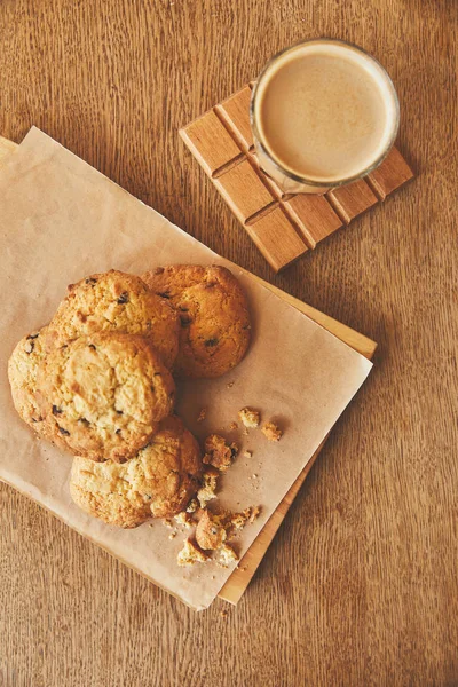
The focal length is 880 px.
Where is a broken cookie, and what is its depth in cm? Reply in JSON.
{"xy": [210, 532], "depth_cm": 50.8}
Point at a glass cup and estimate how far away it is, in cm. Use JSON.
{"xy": [323, 116], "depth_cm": 47.8}
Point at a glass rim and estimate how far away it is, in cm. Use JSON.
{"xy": [271, 155], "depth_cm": 47.7}
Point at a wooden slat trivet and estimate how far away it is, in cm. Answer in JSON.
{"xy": [265, 196], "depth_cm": 52.2}
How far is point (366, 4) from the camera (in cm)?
54.3
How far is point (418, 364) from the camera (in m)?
0.54
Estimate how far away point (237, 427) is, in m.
0.52
